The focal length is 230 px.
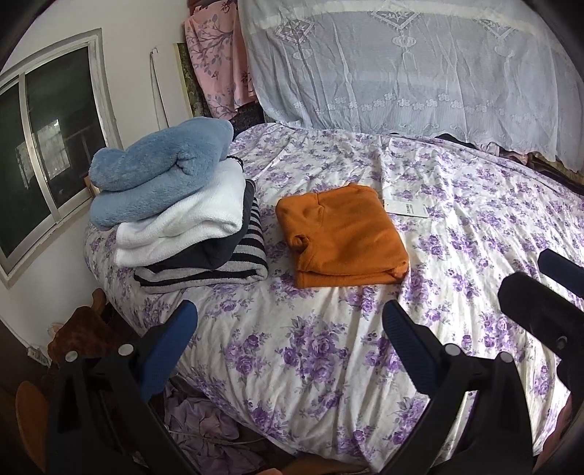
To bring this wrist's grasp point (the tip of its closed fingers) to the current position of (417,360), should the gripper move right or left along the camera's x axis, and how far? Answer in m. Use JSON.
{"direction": "right", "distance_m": 0.051}

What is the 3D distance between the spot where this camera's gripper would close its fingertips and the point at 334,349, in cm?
11.2

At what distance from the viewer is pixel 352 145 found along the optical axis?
28.58 inches

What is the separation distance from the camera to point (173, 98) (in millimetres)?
1165

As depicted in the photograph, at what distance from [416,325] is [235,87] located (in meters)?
1.409

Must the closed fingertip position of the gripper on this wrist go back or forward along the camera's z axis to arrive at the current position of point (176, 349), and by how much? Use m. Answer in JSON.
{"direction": "back", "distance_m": 0.047}

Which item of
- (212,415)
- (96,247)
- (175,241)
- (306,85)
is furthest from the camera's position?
(306,85)

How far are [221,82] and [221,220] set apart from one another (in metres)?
1.410

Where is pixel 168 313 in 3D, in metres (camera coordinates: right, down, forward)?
(-0.168, 0.102, 0.270)

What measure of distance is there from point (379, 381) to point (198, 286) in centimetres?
25.6

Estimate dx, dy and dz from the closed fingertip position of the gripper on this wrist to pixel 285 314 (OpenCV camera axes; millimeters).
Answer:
(-3, 47, 110)

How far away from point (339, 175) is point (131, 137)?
133.2 cm

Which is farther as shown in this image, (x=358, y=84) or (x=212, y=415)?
(x=358, y=84)

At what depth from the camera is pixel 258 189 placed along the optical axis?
52.5 centimetres

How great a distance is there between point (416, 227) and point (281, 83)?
0.944m

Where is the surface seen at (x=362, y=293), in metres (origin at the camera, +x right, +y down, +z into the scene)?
(0.089, 0.065, 0.258)

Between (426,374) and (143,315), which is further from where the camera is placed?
(143,315)

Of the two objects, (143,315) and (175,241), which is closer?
(175,241)

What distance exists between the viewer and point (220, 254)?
261 mm

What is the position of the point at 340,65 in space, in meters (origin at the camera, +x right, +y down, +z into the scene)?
(0.212, -0.726, 0.709)

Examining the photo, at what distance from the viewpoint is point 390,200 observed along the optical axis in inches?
15.71

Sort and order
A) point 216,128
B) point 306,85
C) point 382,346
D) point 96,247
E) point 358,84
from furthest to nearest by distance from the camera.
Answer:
point 306,85, point 358,84, point 96,247, point 216,128, point 382,346

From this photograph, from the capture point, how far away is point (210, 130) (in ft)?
0.762

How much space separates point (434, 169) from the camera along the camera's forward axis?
49.2cm

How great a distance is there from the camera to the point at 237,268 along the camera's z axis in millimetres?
286

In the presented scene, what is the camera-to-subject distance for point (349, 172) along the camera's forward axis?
0.537 metres

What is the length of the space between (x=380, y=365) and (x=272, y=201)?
0.370 meters
